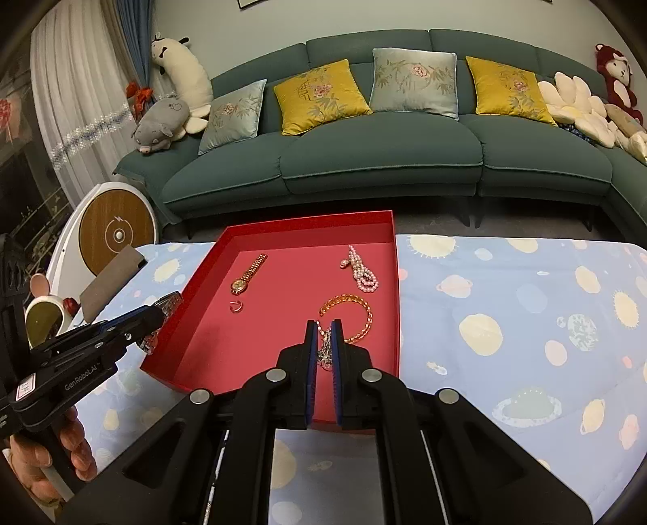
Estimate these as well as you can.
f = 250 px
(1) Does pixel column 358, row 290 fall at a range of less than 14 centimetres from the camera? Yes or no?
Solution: no
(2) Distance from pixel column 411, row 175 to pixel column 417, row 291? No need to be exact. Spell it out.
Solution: fifty-nine centimetres
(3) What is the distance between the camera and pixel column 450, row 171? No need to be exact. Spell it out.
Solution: sixty-eight centimetres
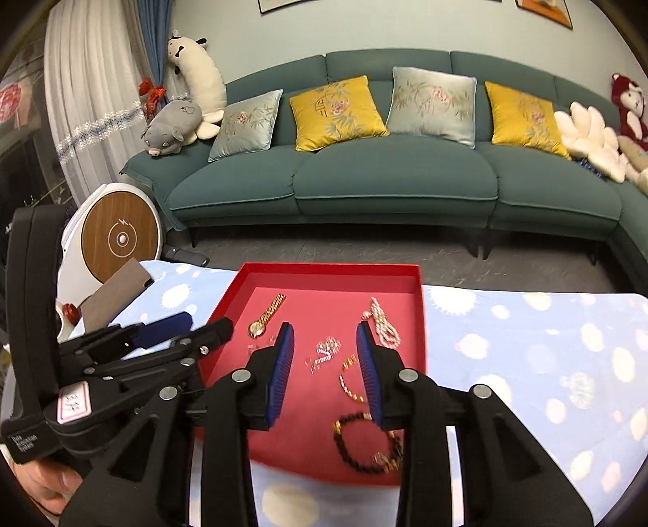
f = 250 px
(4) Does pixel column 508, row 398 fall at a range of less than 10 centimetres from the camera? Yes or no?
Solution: no
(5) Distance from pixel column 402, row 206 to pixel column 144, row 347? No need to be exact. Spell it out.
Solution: seventy-six centimetres
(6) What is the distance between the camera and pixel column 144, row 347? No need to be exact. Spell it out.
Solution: fourteen centimetres
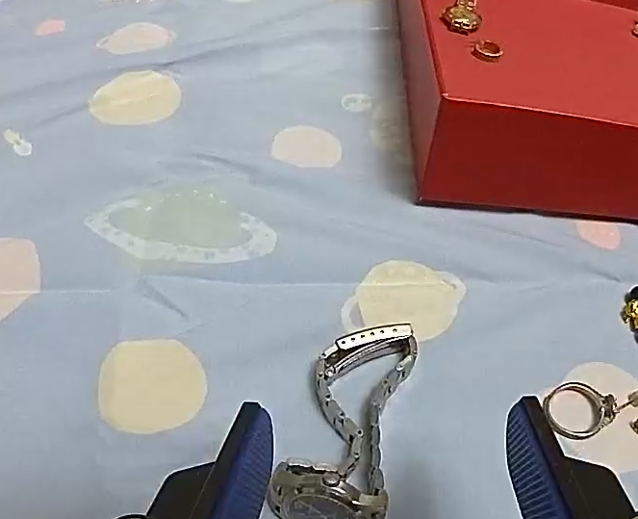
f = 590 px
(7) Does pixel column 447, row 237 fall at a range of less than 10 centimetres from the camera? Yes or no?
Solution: no
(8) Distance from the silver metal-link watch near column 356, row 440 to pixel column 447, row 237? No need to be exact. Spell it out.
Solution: nine centimetres
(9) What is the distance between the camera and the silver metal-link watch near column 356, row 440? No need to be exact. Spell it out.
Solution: sixteen centimetres
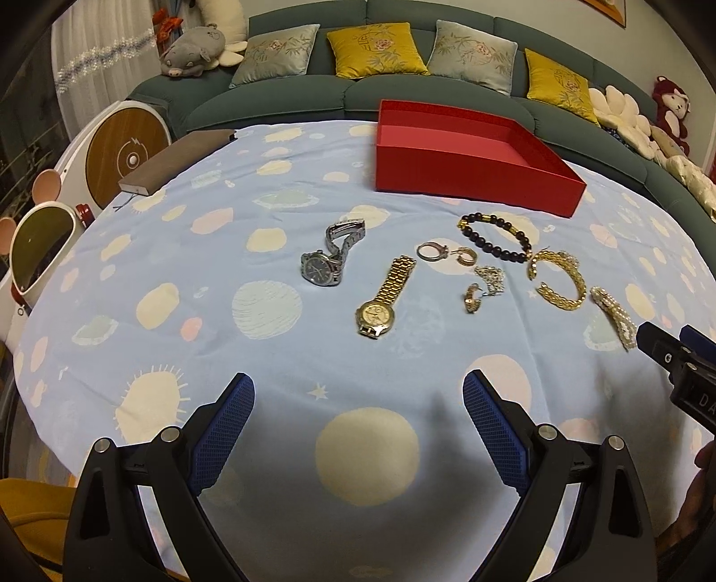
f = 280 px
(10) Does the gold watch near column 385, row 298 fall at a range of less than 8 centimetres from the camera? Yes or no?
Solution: no
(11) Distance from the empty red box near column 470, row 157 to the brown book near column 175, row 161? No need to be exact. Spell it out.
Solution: forty-four centimetres
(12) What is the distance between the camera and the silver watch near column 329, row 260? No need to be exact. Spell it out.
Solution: eighteen centimetres
